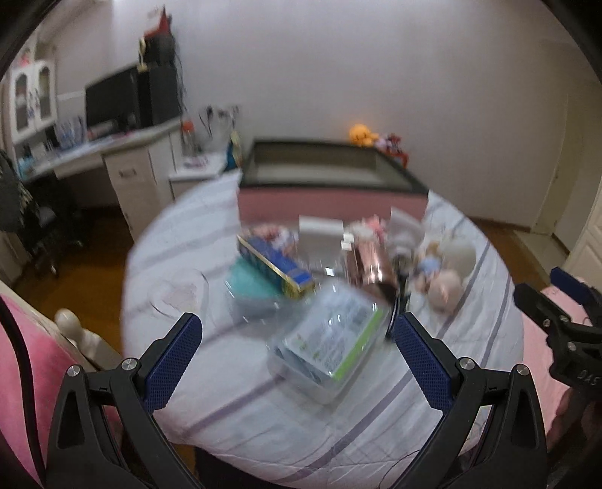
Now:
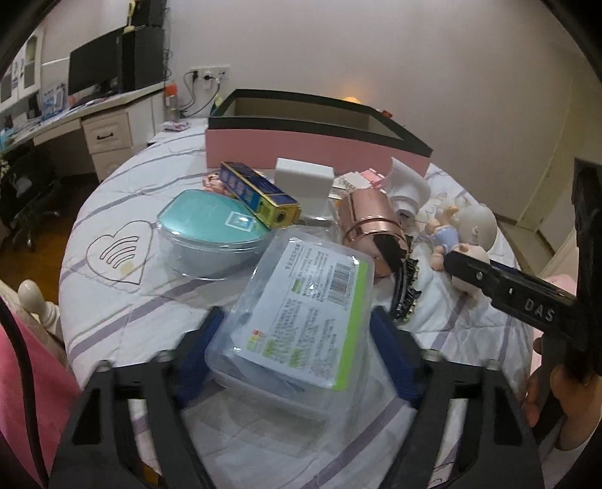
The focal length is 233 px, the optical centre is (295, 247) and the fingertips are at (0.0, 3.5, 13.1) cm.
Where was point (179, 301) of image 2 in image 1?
[237, 334]
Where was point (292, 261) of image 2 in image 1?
[316, 305]
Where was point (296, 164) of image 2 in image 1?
[314, 224]
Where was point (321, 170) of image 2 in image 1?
[333, 229]
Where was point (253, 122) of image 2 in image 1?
[275, 186]
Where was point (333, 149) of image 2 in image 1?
[343, 203]
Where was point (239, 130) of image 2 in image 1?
[264, 193]
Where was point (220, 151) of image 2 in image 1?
[251, 210]
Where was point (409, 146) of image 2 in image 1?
[407, 191]
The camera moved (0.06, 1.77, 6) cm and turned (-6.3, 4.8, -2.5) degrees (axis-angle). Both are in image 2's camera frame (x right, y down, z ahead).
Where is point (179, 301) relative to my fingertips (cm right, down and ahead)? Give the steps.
Same point in image 1: (237, 334)
Lens distortion: too large to triangulate
Estimated depth: about 11.8 cm
Right of the camera: about -6.6 cm
Down from the camera: about 3.1 cm
From the fingertips = (right, down, depth) - fingertips = (-6.6, 3.1, 11.8) - (0.0, 3.5, 13.1) = (-6.6, -0.4, -1.3) cm
Between the fingers? no
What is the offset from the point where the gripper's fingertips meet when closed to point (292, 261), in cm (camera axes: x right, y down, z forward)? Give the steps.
Same point in image 1: (316, 305)
Lens distortion: too large to triangulate
Estimated depth: about 11.2 cm
Right of the camera = (x - centre x) * depth / focal length = (292 - 295) * 11.2 / 233 = -0.1 cm
Down from the camera = (y - centre y) * depth / focal length = (261 - 247) * 11.2 / 233 = 0.7 cm
From the fingertips = (right, down, depth) - fingertips = (-0.1, 0.7, 11.2) - (0.0, 3.5, 13.1) = (-0.1, -2.8, -1.9) cm
Between the fingers? no
